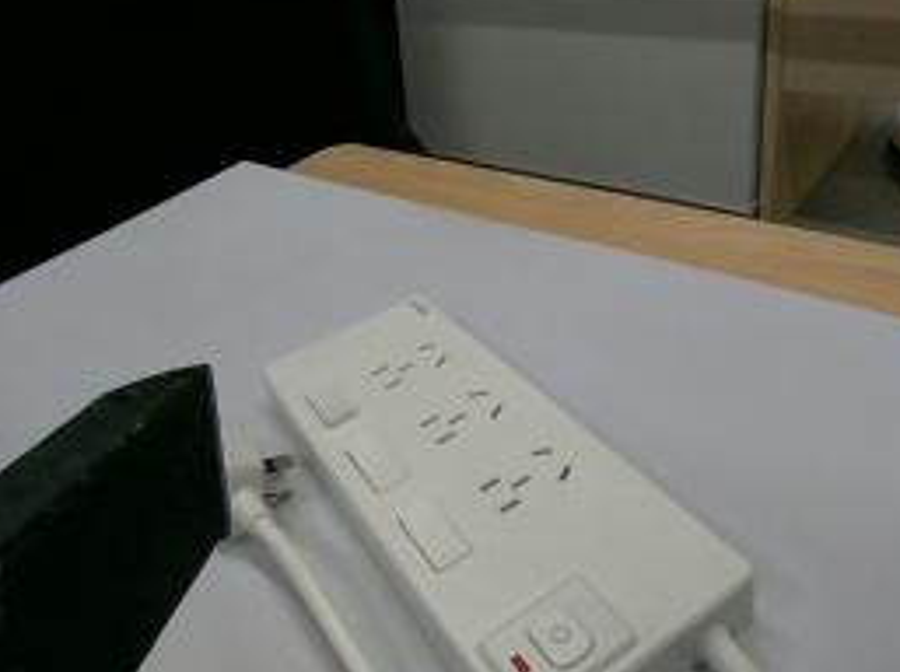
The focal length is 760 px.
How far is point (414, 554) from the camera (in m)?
0.25
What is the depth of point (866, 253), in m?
0.43
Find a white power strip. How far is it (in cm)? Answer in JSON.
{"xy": [562, 575], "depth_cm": 23.2}
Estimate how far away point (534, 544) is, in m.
0.24
